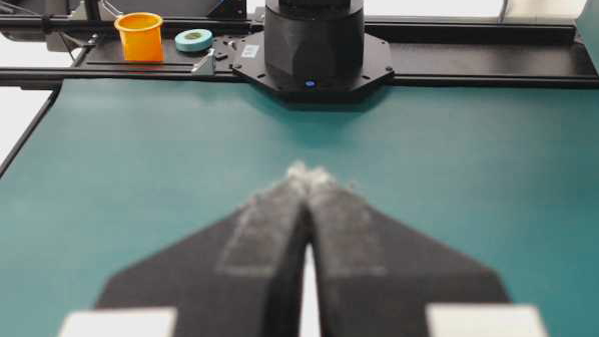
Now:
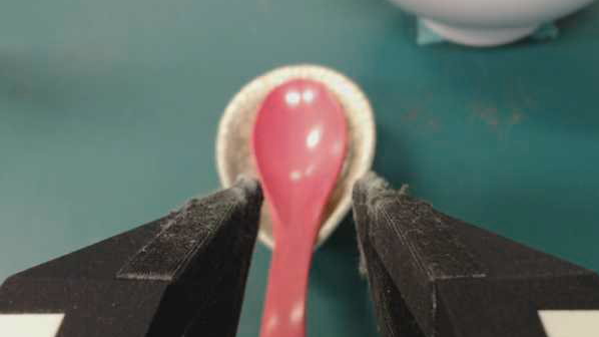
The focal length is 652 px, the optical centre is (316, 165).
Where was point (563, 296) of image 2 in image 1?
on the gripper
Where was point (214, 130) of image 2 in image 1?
out of view
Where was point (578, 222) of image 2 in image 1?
out of view
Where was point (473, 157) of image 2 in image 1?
out of view
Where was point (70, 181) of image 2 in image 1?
out of view
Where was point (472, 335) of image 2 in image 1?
on the gripper
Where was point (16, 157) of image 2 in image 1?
out of view
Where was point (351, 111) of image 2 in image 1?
out of view
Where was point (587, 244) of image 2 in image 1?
out of view
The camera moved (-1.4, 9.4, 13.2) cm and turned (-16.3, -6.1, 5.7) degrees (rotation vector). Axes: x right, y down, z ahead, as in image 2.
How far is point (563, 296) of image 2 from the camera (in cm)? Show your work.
Same point in image 1: it moves with the camera, so can't triangulate
Depth by eye: about 8.5 cm
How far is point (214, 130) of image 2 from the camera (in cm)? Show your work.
Same point in image 1: out of view, so can't triangulate
Depth by eye: about 30.8 cm
